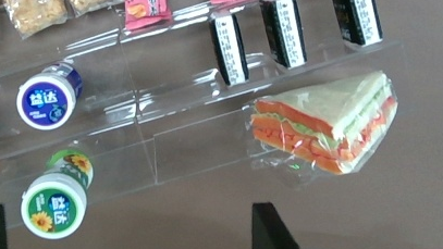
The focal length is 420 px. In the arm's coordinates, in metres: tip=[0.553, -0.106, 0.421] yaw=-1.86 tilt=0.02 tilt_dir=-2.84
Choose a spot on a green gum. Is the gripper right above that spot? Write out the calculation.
Green gum: at (56, 202)
Where the gripper would land: (150, 58)
Error right in the image: about -0.081 m
Error up in the image: about -0.094 m
Image right, in the arm's axes = (cos(yaw), sin(yaw)) = (cos(-1.86), sin(-1.86)) = (-0.285, -0.958)
Image up, in the arm's axes = (-sin(yaw), cos(yaw)) = (0.958, -0.285)
Move = error right * image right + error up * image up = -0.081 * (-0.285, -0.958) + (-0.094) * (0.958, -0.285) = (-0.067, 0.104) m
Target = tip + move = (0.553, -0.106) + (-0.067, 0.104) = (0.486, -0.002) m
Distance to move = sqrt((-0.067)^2 + 0.104^2) = 0.124 m
Lined up (within 0.02 m)? 0.124 >= 0.02, so no
